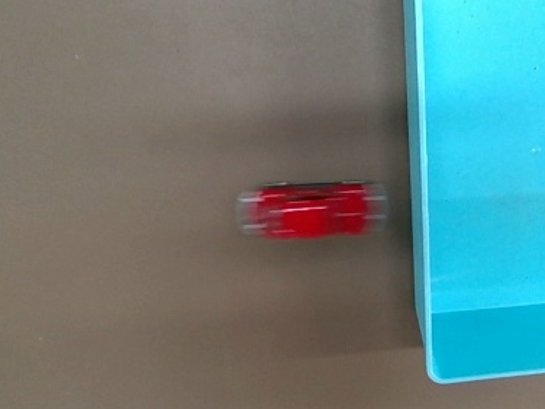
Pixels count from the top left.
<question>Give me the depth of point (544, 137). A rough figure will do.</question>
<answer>48 cm</answer>
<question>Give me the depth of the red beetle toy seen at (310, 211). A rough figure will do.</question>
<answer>47 cm</answer>
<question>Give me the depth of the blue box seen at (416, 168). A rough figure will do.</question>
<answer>43 cm</answer>
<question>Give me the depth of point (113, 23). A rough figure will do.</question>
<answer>47 cm</answer>
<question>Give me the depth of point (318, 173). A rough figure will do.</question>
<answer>50 cm</answer>
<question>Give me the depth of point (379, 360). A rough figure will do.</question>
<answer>54 cm</answer>
